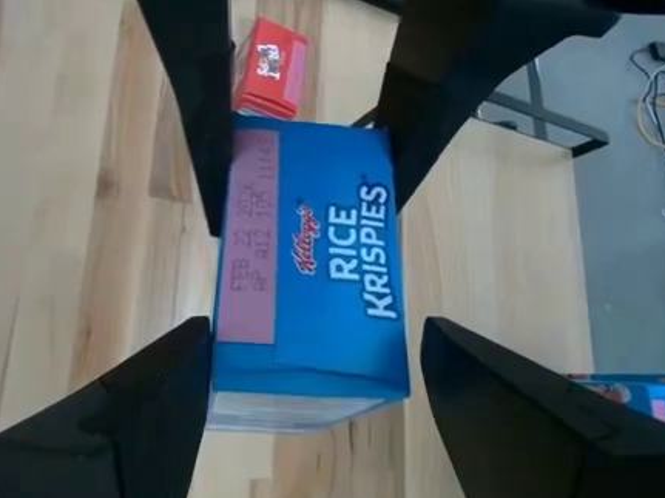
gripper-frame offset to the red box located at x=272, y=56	Left: 1.2 cm, up: 6.4 cm and forward: 30.4 cm
